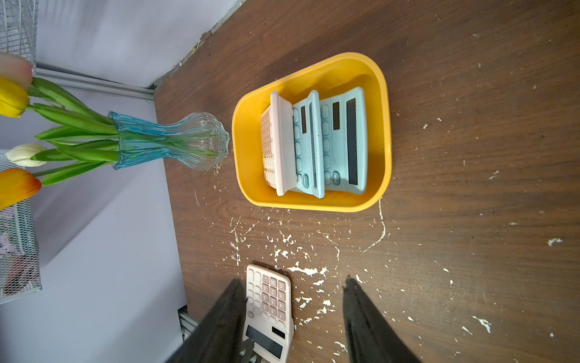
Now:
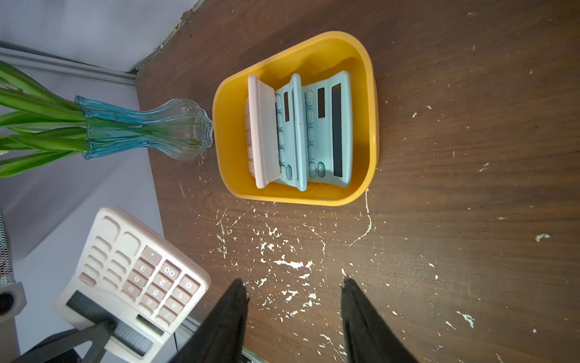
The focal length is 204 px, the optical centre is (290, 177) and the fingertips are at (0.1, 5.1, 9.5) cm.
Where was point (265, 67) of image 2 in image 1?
[284, 84]
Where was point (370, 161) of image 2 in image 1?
[385, 170]
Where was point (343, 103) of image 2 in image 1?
[358, 116]
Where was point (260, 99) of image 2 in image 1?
[280, 113]
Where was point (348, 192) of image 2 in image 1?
[363, 199]
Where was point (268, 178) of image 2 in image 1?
[286, 186]
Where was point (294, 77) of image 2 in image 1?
[312, 93]
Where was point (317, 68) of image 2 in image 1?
[331, 84]
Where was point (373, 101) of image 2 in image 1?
[387, 114]
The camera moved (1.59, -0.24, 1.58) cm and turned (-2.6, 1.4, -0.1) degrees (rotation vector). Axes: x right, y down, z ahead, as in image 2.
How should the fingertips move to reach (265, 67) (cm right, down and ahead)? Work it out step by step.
In image 1: (284, 84)
Lens distortion: small
Corrected for the turn = (284, 84) rotated by (2.6, -1.4, 0.1) degrees = (279, 72)
Disparity in x = 279 - 265 = 14 px
Pixels from centre = 279 - 290 = -11 px
Depth = (focal length * move right - pixels from centre * move ahead) / disparity = (204 * 1.59 - (-11) * 1.58) / 14 = (324.36 - (-17.38)) / 14 = 341.74 / 14 = 24.4 cm
Right of the camera: about -3.0 cm
Down from the camera: about -12.3 cm
Offset = (right, down, depth) - fingertips = (-3.0, -12.3, 24.4) - (0.1, 5.1, 9.5) = (-3.1, -17.4, 14.9) cm
Is that point where the fingertips would close? no
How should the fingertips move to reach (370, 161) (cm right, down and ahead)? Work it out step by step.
In image 1: (385, 170)
Lens distortion: small
Corrected for the turn = (385, 170) rotated by (2.6, -1.4, 0.1) degrees = (379, 161)
Disparity in x = 379 - 370 = 9 px, too small to triangulate
Estimated depth: about 18.7 cm
Right of the camera = (x - centre x) * depth / focal length = (370 - 290) * 18.7 / 204 = 7.3 cm
Down from the camera = (y - centre y) * depth / focal length = (161 - 177) * 18.7 / 204 = -1.5 cm
Offset = (right, down, depth) - fingertips = (7.3, -1.5, 18.7) - (0.1, 5.1, 9.5) = (7.2, -6.6, 9.2) cm
Is that point where the fingertips would close? no
